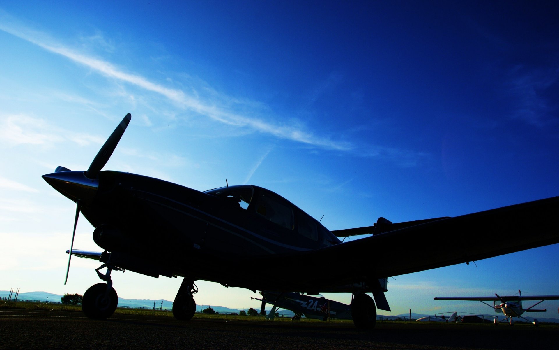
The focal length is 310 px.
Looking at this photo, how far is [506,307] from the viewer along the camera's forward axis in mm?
40875

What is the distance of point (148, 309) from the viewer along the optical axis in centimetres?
3102

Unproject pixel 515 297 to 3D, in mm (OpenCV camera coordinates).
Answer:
(32880, 17121, 42656)

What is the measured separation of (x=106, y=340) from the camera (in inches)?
112

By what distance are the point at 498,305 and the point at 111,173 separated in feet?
180

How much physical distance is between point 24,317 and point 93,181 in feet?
9.23

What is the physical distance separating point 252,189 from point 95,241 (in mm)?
3081

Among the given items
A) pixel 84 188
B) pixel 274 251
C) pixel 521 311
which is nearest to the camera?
pixel 84 188

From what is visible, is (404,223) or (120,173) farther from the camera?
(404,223)

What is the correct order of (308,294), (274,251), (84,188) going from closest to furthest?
(84,188), (274,251), (308,294)

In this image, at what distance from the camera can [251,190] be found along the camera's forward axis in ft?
22.2

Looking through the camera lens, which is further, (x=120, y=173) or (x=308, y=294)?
(x=308, y=294)

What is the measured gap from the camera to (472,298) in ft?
163

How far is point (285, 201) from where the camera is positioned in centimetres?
741

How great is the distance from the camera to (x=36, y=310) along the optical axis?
9.60m

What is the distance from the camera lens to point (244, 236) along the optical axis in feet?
20.2

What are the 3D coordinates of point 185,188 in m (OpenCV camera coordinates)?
(-1.81, 0.25, 5.87)

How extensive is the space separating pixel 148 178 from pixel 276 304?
58.1 feet

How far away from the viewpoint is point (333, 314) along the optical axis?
1016 inches

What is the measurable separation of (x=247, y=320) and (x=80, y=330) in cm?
1463

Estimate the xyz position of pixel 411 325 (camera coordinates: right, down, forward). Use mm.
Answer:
(7871, 8910, 18188)

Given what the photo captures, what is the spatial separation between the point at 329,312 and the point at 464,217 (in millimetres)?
22632
